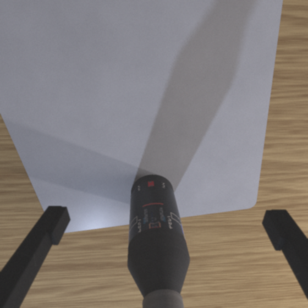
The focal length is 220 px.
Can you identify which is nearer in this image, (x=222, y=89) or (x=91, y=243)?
(x=222, y=89)

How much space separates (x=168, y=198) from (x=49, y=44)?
0.620 feet

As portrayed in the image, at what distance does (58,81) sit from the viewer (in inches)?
8.35

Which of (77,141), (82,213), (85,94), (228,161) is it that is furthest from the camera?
(82,213)

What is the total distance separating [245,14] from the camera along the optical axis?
19.7 centimetres

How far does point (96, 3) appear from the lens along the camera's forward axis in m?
0.19

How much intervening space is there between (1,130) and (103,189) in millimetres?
129

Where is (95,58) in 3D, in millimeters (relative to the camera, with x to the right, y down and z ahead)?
(-56, -91, 205)

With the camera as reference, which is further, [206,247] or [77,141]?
[206,247]

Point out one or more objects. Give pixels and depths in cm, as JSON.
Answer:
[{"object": "bottle", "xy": [157, 243], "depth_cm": 17.4}]

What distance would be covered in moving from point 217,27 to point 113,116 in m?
0.13

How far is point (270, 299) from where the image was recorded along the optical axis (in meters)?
0.41

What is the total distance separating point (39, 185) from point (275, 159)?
295 mm

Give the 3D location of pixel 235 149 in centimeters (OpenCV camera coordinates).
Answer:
(9.8, -0.6, 25.9)

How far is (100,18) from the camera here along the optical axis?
0.19 meters

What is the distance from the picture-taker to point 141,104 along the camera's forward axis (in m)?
0.23

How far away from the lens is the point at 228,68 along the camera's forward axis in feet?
0.71

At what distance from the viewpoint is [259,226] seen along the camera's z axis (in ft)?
1.05
